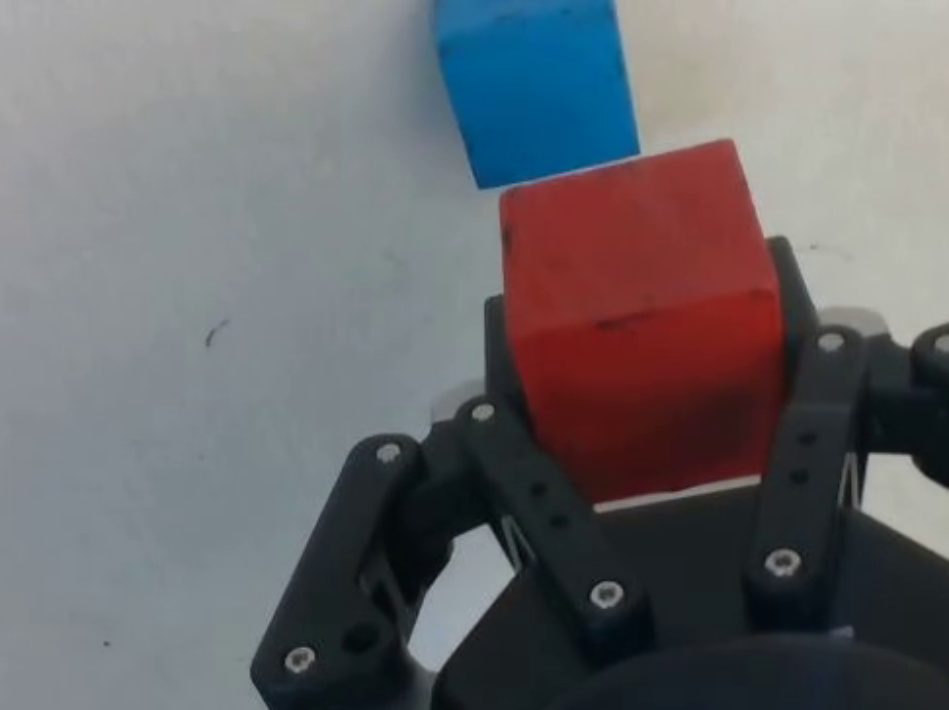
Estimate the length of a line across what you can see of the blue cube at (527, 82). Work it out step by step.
True size ≈ 4.9 cm
Opposite edges: (449, 97), (623, 65)
Apparent size = sqrt((623 - 449)^2 + (97 - 65)^2) = 177 px
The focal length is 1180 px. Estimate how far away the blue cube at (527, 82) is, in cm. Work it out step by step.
Distance = focal length * true size / apparent size = 1180 * 4.9 / 177 = 32.7 cm
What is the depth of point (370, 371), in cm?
47.1
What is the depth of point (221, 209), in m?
0.416
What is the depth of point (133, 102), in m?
0.388
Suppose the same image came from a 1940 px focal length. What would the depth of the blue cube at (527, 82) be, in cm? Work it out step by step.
Distance = focal length * true size / apparent size = 1940 * 4.9 / 177 = 53.7 cm
